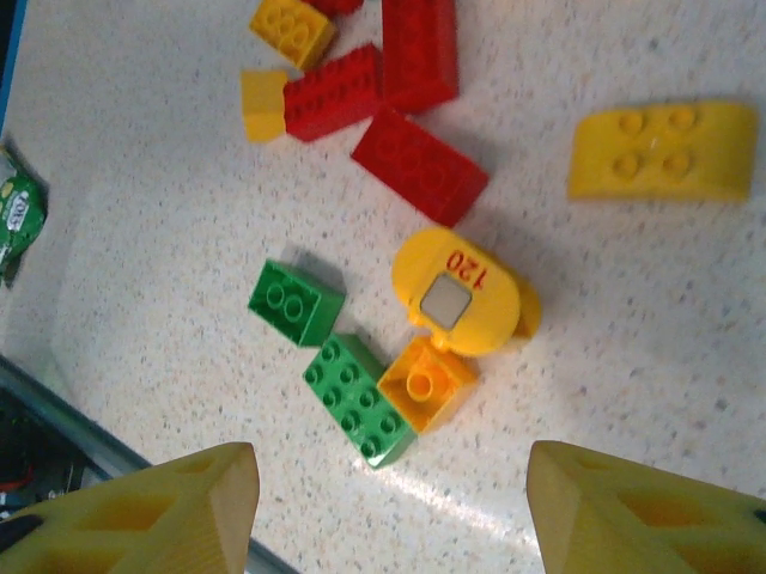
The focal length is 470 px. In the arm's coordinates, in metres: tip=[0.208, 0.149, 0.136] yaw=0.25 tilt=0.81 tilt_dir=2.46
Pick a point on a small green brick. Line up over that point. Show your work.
Small green brick: at (344, 373)
Spot straight below the gripper: (547, 412)
Error right in the image ~ -0.092 m
Error up in the image ~ 0.017 m
Image right, in the arm's axes = (cos(yaw), sin(yaw)) = (cos(0.25), sin(0.25)) = (0.969, 0.247)
Image up, in the arm's axes = (-sin(yaw), cos(yaw)) = (-0.247, 0.969)
Move = error right * image right + error up * image up = -0.092 * (0.969, 0.247) + 0.017 * (-0.247, 0.969) = (-0.093, -0.006) m
New position = tip + move = (0.208, 0.149) + (-0.093, -0.006) = (0.115, 0.143) m
Distance to move = sqrt((-0.093)**2 + (-0.006)**2) = 0.093 m
Lined up before moving (within 0.02 m)? 0.093 >= 0.02, so no
